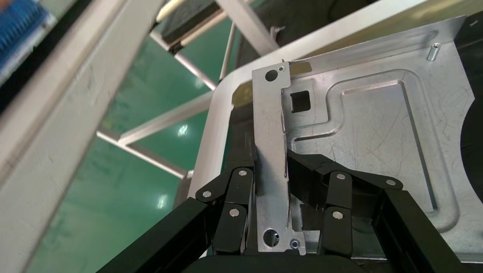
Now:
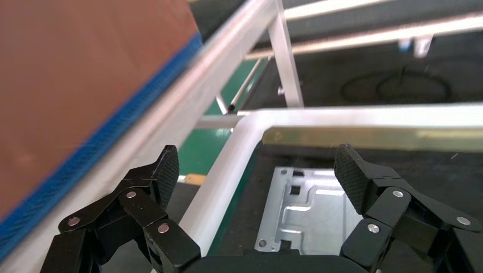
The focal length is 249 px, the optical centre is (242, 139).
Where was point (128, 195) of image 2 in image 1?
on the gripper
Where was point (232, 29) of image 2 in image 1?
out of view
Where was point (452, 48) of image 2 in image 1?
out of view
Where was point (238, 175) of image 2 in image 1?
[223, 153]
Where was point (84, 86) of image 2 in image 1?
out of view
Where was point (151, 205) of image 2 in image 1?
on the gripper
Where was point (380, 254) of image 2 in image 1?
on the gripper
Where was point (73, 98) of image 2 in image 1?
out of view
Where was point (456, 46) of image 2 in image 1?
out of view
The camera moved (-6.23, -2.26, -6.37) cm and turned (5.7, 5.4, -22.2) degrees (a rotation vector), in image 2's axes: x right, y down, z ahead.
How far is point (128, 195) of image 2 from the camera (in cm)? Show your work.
In image 1: it moves with the camera, so can't triangulate
Estimated depth ~ 10.4 cm
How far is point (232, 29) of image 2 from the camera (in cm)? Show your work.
In image 1: out of view, so can't triangulate
Estimated depth ~ 28.7 cm
